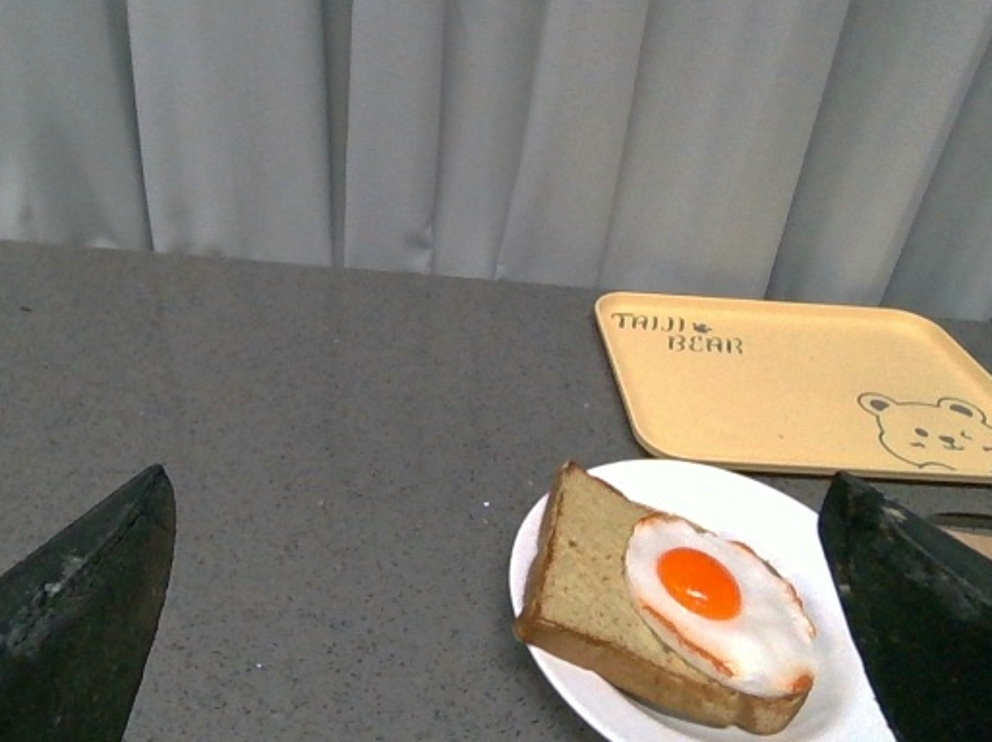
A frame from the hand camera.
**Question:** Does a leftward nudge carry the egg @ (706, 594) toward the centre or away from the centre of the image?
**Answer:** toward the centre

**Question:** If the camera panned left, would the egg @ (706, 594)'s distance from the centre of the view grow?
**Answer:** yes

